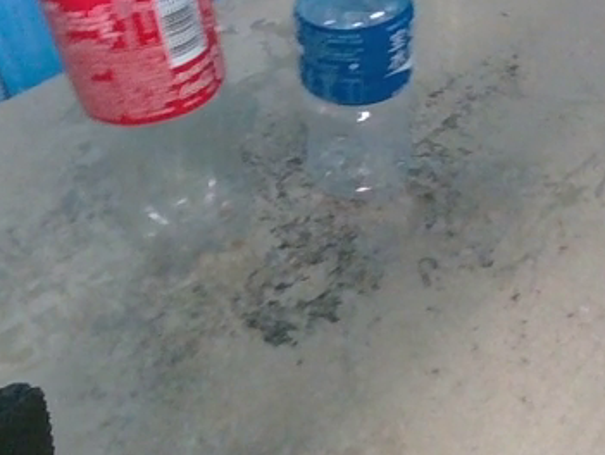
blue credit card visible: no
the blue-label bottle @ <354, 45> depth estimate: 33 cm
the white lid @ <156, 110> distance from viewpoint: not in the image
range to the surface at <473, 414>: 30 cm
